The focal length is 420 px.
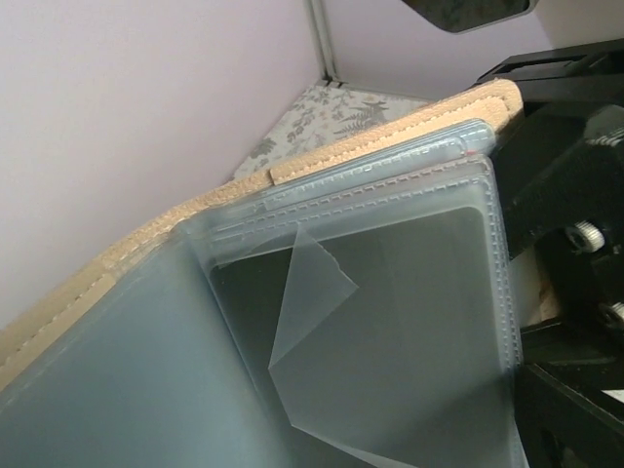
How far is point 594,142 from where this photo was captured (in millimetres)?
71

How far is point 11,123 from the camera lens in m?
0.451

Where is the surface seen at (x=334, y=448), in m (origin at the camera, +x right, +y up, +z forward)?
(0.006, -0.057, 0.112)

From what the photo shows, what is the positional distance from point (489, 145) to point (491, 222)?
2.2 cm

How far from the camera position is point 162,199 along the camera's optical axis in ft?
2.161

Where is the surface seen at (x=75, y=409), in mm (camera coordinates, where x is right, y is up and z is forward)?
(-43, -32, 77)

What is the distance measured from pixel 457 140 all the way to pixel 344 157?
24mm

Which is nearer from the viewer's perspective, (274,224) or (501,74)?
(274,224)

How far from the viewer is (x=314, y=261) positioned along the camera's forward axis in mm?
87

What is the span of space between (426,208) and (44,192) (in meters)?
0.549

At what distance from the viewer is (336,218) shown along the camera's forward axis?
3.29 inches

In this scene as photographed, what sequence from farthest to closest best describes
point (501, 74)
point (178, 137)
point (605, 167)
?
point (178, 137) > point (501, 74) > point (605, 167)

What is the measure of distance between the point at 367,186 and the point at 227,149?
698 mm

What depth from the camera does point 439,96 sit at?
0.805 metres

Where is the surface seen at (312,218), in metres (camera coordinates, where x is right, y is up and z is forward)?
(0.000, 0.003, 0.085)

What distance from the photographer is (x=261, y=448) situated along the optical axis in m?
0.110

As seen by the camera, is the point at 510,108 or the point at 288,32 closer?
the point at 510,108

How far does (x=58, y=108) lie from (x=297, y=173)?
20.21 inches

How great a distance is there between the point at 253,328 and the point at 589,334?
76mm

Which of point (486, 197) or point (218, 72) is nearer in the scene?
point (486, 197)

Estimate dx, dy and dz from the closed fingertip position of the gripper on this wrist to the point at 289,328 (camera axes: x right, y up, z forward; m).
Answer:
(-0.007, 0.013, 0.000)

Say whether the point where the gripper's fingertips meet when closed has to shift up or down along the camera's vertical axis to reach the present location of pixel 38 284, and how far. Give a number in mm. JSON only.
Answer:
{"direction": "down", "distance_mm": 30}

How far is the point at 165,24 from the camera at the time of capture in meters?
0.569

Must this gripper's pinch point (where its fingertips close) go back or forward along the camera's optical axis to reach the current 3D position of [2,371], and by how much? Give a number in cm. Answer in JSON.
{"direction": "back", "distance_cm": 2.8}

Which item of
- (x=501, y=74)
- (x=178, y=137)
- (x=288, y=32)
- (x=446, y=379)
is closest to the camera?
(x=446, y=379)

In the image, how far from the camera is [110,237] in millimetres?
601

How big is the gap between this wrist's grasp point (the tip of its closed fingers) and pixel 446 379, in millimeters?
28
